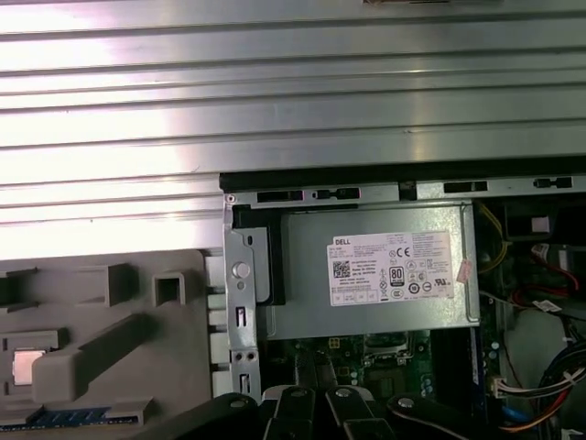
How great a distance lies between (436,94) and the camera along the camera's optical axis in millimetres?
391

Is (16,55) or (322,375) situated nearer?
(322,375)

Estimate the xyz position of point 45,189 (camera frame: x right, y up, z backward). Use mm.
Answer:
(-261, 37, -376)

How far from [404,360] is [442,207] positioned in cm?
20.0

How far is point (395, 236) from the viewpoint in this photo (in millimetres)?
223

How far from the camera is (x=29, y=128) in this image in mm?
378

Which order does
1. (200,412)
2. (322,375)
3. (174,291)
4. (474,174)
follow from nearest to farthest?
(200,412) → (322,375) → (474,174) → (174,291)

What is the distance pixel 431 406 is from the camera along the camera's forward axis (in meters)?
0.10

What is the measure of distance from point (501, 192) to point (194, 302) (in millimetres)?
290

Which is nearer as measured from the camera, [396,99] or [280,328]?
[280,328]

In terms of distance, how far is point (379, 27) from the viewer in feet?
1.28

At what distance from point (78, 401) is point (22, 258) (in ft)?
0.52

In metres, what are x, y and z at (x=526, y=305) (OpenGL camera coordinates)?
(0.221, -0.077, -0.340)

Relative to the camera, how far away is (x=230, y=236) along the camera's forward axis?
208 mm

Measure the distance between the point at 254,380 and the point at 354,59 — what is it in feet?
1.11

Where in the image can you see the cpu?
[26,364]

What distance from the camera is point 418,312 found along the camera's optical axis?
0.22m

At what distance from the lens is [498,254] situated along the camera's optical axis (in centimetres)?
30.5
